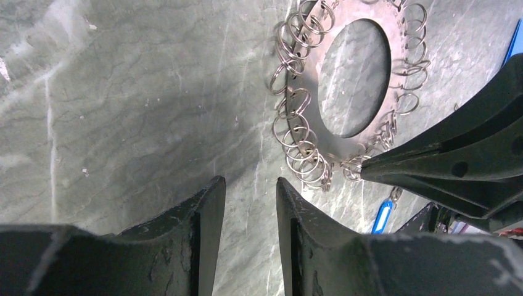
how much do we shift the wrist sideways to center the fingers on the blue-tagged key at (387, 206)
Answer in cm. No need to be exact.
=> 15 cm right, roughly.
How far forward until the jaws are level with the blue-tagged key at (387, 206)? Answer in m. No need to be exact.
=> Looks like 0.06 m.
